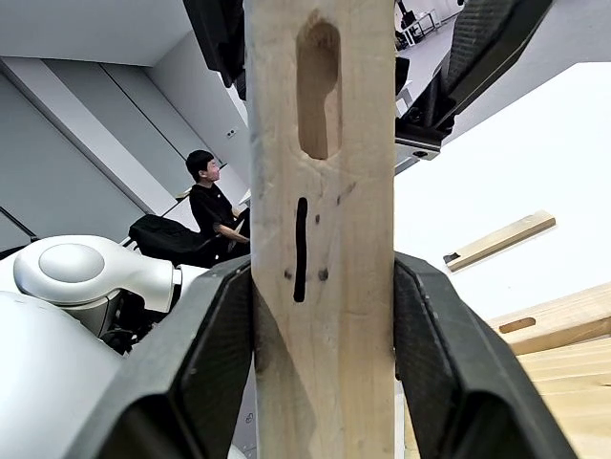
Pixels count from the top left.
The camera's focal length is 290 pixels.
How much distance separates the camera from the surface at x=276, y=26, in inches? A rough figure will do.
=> The depth is 3 inches.
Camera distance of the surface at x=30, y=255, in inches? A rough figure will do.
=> It's roughly 10 inches from the lens.
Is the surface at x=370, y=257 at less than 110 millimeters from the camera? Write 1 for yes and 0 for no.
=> 1
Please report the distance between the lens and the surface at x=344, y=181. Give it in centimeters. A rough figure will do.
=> 8 centimeters or so.
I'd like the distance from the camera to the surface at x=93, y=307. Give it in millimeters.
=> Around 265 millimeters.
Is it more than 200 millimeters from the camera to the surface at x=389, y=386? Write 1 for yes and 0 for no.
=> 0
